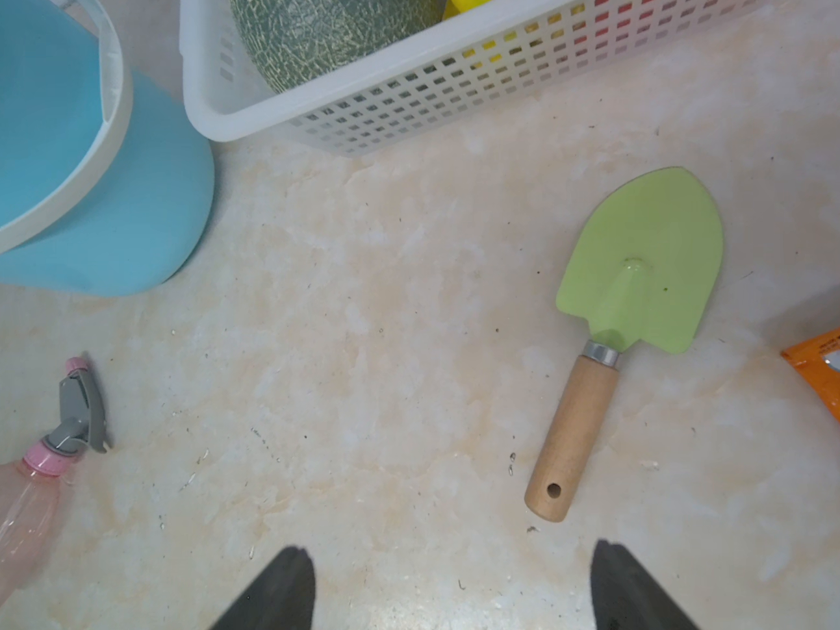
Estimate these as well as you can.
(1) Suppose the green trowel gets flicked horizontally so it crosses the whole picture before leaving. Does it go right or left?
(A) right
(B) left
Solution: B
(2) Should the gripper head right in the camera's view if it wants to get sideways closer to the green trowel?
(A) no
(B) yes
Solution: B
